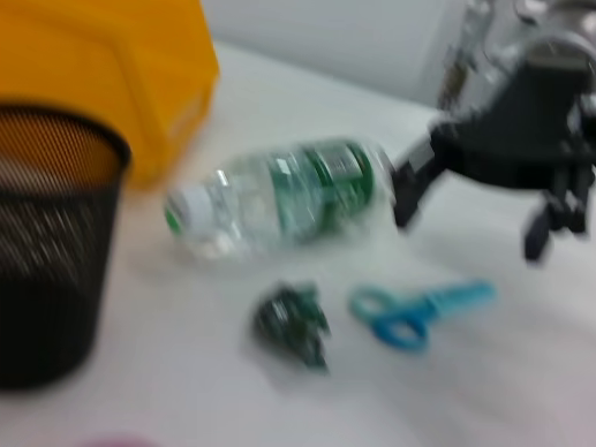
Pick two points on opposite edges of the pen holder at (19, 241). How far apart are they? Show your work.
Physical span ~ 12.7 cm
Edges: (27, 388), (29, 106)
Span in pixels = sqrt((29 - 27)**2 + (388 - 106)**2) = 282 px
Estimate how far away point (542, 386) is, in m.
0.406
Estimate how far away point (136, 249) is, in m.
0.427
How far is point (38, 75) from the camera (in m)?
0.443
